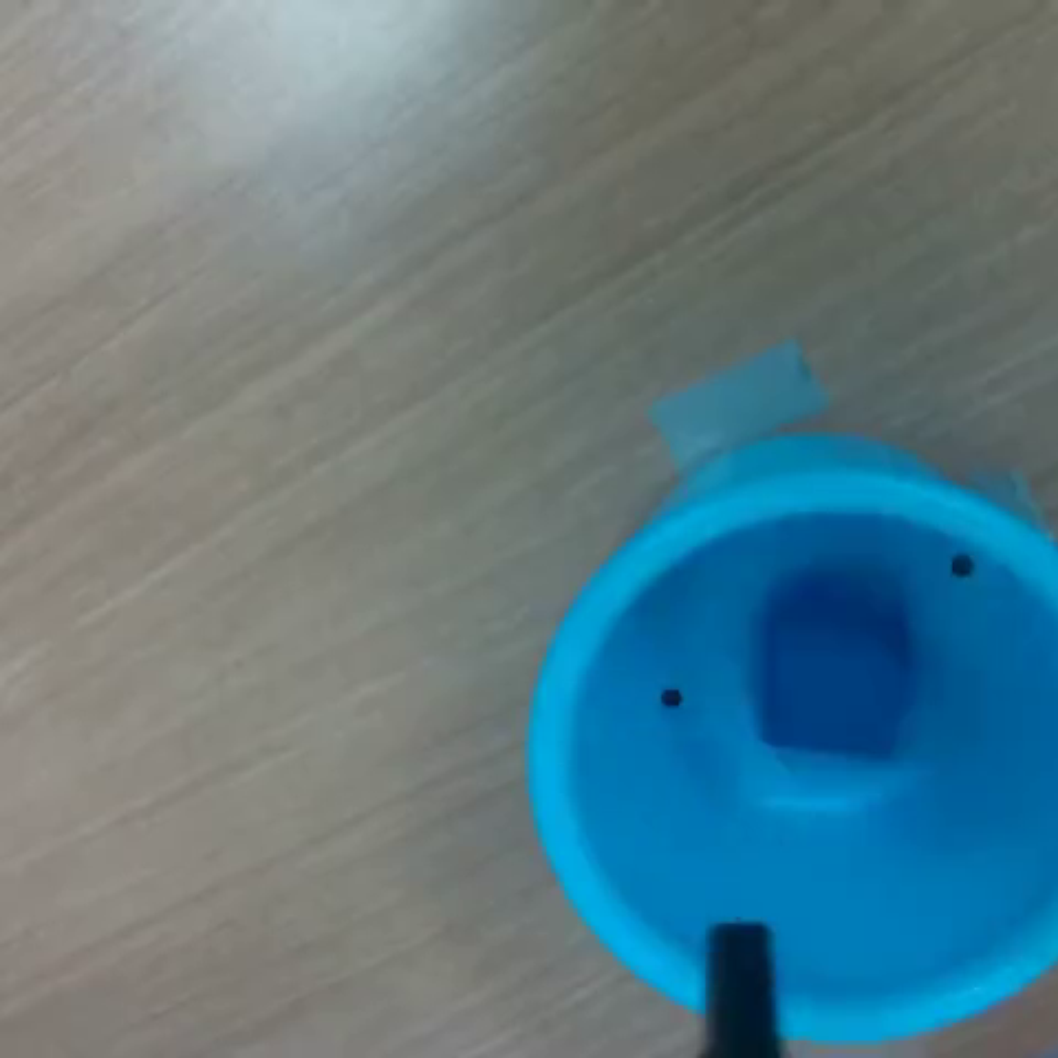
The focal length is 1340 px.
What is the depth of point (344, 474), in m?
0.282
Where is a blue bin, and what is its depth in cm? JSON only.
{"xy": [957, 814], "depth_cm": 27.0}
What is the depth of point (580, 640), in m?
0.213
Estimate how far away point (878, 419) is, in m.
0.276
